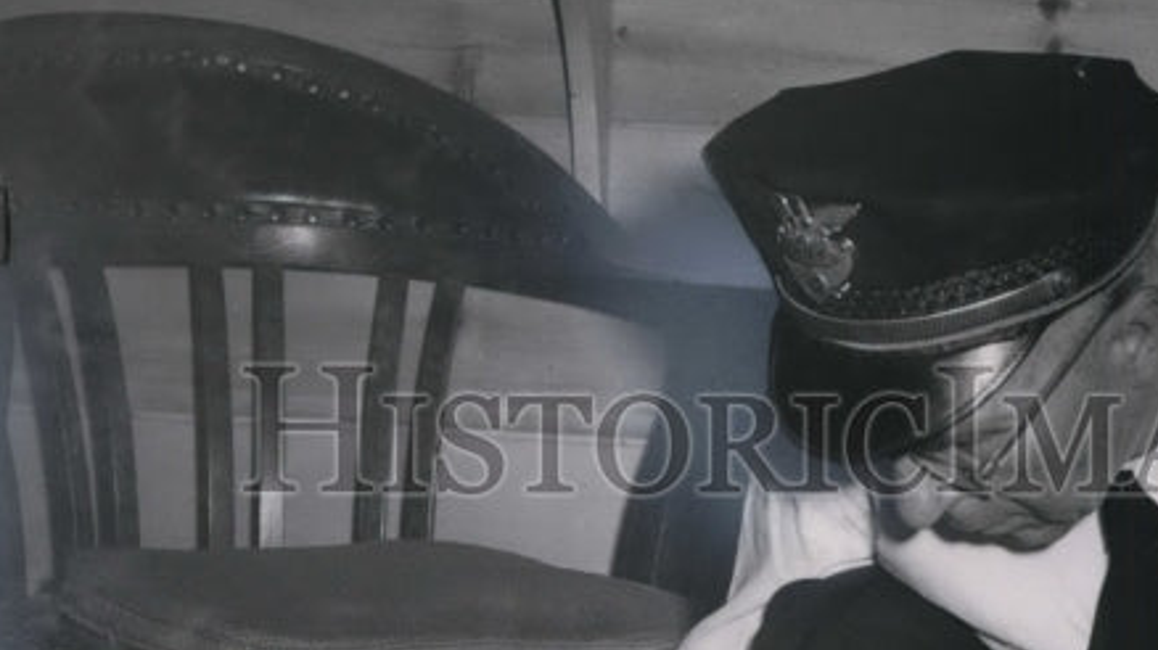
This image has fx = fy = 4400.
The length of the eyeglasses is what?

0.17 m.

